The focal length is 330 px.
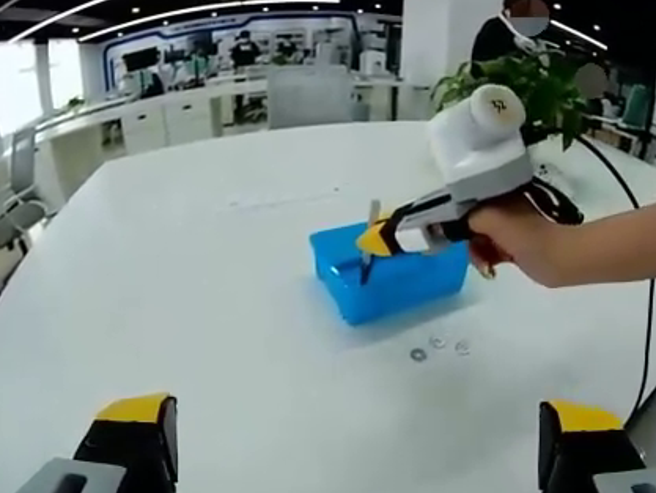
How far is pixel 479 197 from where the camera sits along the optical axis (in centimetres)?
21.6

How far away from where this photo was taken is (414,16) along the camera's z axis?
2456 mm

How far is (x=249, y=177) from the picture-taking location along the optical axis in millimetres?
708

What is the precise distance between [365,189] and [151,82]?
433.5cm

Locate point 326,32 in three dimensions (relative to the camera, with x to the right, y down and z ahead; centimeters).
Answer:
(-9.3, -317.8, 422.9)

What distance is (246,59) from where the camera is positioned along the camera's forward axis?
151.80 inches

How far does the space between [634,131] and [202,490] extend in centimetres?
210.1

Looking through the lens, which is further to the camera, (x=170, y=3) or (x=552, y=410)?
(x=170, y=3)

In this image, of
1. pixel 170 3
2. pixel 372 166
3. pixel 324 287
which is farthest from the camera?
pixel 170 3

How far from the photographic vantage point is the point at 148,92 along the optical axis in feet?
11.847

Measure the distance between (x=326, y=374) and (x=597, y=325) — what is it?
0.332 metres

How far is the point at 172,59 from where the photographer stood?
3.799 meters

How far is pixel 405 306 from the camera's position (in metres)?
0.358

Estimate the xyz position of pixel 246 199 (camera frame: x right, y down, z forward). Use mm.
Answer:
(-156, -88, 616)

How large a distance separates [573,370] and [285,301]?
0.331m

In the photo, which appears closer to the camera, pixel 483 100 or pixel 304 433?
pixel 483 100

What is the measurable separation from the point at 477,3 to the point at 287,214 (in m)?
2.757

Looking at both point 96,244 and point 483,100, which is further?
point 96,244

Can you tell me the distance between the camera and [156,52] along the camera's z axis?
3286 mm

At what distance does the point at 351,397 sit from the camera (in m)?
0.272

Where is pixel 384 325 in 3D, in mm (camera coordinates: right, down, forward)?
(59, 84, 343)

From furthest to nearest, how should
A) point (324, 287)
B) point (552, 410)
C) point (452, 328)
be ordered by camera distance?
point (324, 287) → point (452, 328) → point (552, 410)

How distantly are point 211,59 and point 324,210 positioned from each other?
14.283 feet
